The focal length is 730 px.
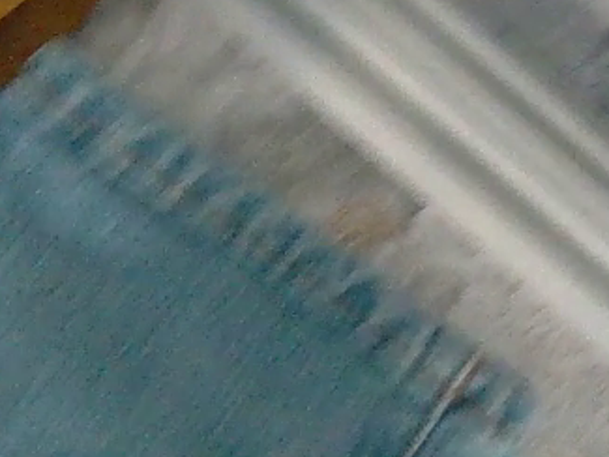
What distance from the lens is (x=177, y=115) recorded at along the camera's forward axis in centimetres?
21.3

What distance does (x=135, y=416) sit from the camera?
0.201 metres

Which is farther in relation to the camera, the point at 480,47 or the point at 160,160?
the point at 480,47

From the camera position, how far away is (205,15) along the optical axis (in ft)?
0.711

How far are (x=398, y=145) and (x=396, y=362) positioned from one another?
2.49 inches

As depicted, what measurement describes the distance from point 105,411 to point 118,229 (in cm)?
4.9

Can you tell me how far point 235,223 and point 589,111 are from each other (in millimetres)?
126

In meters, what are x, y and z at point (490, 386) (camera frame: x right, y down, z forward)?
(0.053, 0.045, 0.203)

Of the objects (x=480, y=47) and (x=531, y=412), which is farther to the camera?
(x=480, y=47)

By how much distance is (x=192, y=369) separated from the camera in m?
0.203

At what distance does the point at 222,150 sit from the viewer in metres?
0.211

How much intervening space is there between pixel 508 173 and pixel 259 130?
0.074 m

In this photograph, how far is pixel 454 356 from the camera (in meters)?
0.204

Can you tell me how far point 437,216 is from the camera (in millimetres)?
210

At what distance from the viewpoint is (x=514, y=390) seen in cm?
20.3

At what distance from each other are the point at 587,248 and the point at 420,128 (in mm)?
62

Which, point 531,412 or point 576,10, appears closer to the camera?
point 531,412

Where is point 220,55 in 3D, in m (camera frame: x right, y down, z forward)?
(-0.023, -0.049, 0.215)

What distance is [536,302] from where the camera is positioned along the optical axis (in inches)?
8.15

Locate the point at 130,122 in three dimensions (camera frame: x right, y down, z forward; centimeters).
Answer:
(-4.7, -2.9, 21.1)

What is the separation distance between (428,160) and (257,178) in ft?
0.164
